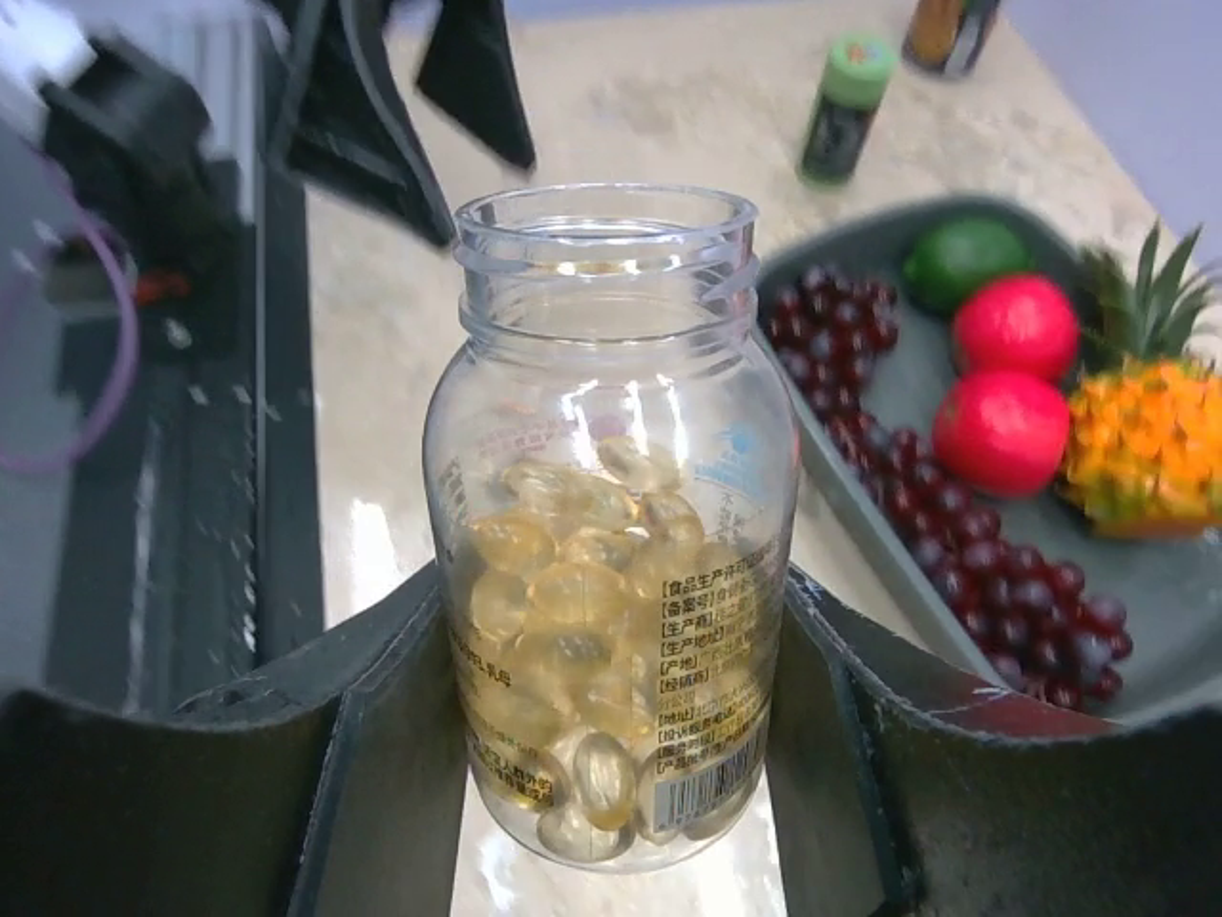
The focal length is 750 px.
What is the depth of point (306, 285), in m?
0.560
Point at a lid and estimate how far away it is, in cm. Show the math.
Pixel: (860, 65)
Edges: (827, 57), (887, 82)
Size in the image = √((887 - 827)² + (82 - 57)²) = 65 px
Physical size ≈ 4.8 cm
Distance from the camera = focal length × physical size / size in the image = 750 × 4.8 / 65 = 55.4 cm
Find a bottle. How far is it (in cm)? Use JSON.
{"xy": [613, 440], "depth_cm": 8.7}
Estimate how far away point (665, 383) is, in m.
0.087
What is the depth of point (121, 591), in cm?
43.6
